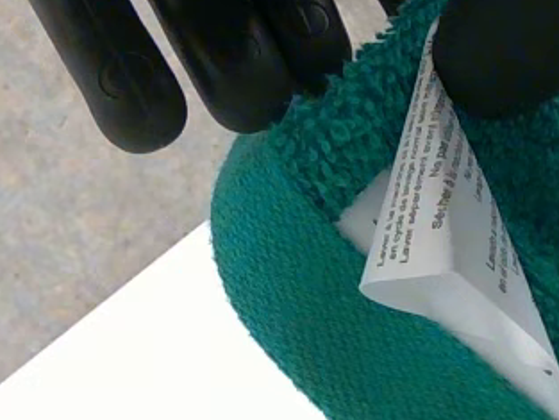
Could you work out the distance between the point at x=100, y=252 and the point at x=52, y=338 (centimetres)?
about 8.8cm
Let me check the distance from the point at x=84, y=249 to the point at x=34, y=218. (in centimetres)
about 5.1cm
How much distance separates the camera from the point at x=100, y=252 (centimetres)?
about 65.7cm
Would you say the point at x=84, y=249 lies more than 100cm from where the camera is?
no
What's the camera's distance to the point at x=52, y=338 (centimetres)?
about 66.2cm
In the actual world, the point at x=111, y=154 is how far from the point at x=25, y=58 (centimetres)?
about 10.9cm
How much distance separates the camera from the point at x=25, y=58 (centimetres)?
about 59.9cm
